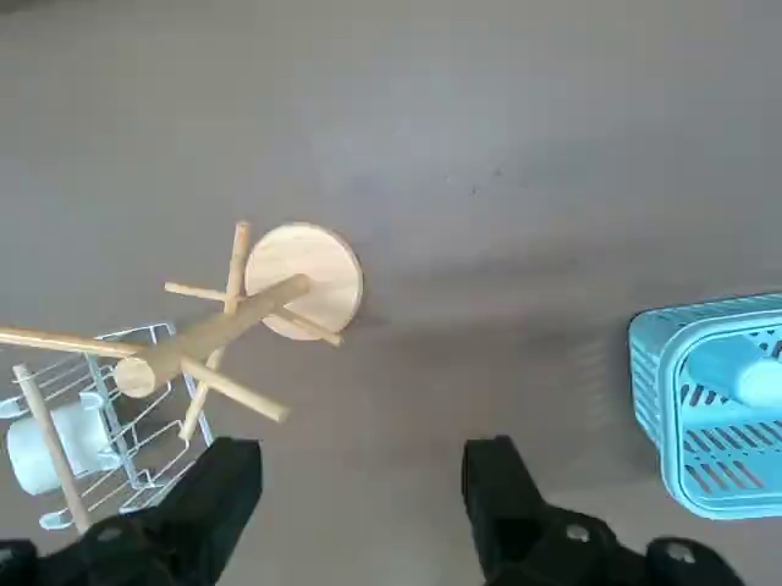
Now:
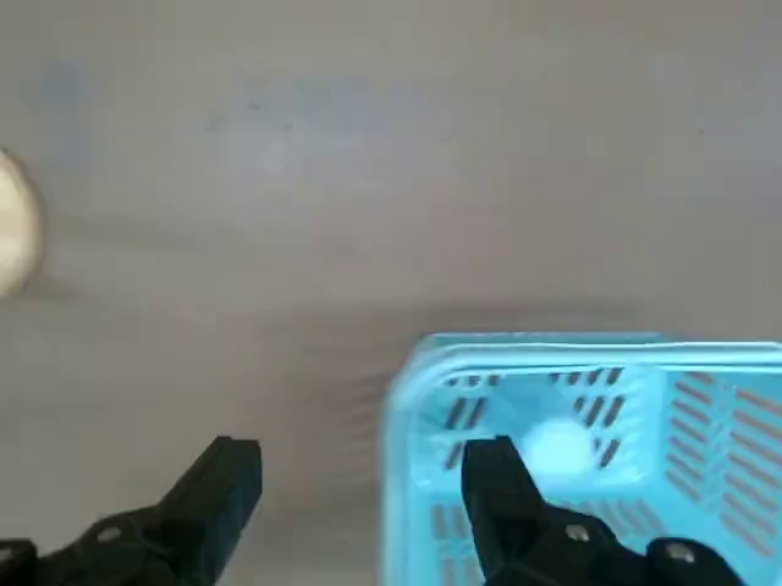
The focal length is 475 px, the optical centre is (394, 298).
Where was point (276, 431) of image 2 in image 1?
[533, 395]
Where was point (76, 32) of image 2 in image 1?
[376, 147]
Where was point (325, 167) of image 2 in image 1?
[553, 207]
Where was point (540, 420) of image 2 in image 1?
[747, 363]
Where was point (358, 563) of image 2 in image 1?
[600, 483]
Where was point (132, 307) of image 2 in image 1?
[427, 322]
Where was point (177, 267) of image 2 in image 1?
[456, 292]
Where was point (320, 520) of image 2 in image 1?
[570, 455]
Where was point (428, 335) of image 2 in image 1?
[639, 313]
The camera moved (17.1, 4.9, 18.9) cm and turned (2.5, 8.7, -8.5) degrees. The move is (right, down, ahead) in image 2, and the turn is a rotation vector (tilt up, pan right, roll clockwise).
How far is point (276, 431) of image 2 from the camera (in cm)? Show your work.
In image 1: (533, 395)
Lens distortion: small
Corrected for the turn = (533, 395) rotated by (-2.5, -8.7, 8.5) degrees = (442, 427)
Disparity in x = 442 - 276 = 166 px
Pixels from centre = 442 - 394 = 48 px
Depth = (focal length * move right - pixels from centre * move ahead) / disparity = (475 * 17.1 - 48 * 18.9) / 166 = (8122.5 - 907.2) / 166 = 7215.3 / 166 = 43.5 cm
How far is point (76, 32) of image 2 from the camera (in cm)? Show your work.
In image 1: (376, 147)
Lens distortion: small
Corrected for the turn = (376, 147) rotated by (-2.5, -8.7, 8.5) degrees = (325, 161)
Disparity in x = 325 - 76 = 249 px
Pixels from centre = 325 - 394 = -69 px
Depth = (focal length * move right - pixels from centre * move ahead) / disparity = (475 * 17.1 - (-69) * 18.9) / 249 = (8122.5 - (-1304.1)) / 249 = 9426.6 / 249 = 37.9 cm
